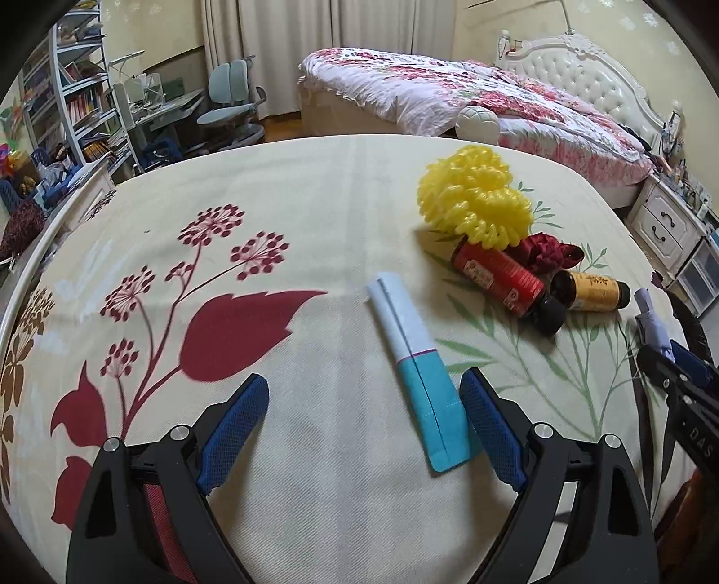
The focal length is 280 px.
Prompt: If the flat white-and-teal packet near 417,368 were packed so it is in the same image column as the dark red scrunchie, would that mean pushing it right?
Response: Yes

Prompt: Asked to hand over the right-hand one of the two as seen in the picture, which would you give, the dark red scrunchie or the flat white-and-teal packet near 417,368?
Response: The dark red scrunchie

Prompt: When handing tools across in bottom-to-top image order, which of the yellow ruffled ball or the flat white-and-teal packet near 417,368 passes over last?
Response: The yellow ruffled ball

Prompt: Numbering the items starting from the image's right edge, which gets number 1, the amber bottle near 589,292 or the yellow ruffled ball?
Response: The amber bottle

Prompt: To centre the amber bottle near 589,292, which direction would be productive to pan, right or left?
Response: Right

